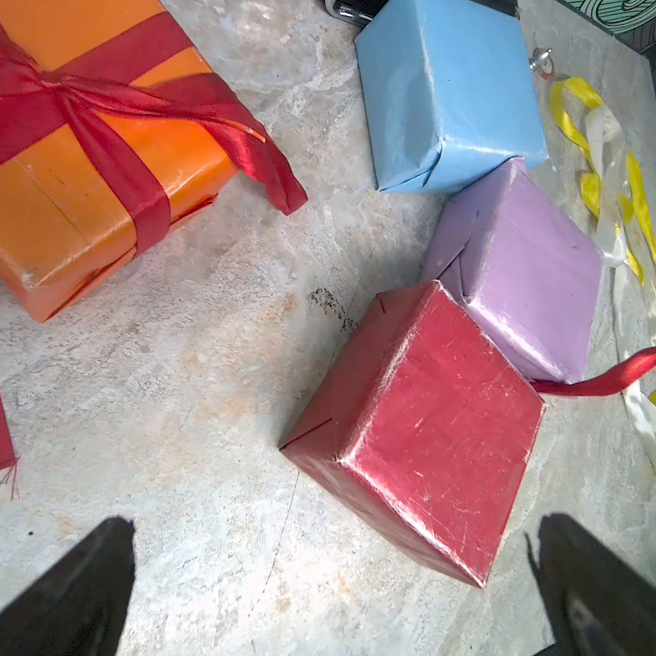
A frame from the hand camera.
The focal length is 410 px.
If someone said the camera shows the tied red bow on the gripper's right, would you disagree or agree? disagree
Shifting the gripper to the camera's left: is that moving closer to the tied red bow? yes
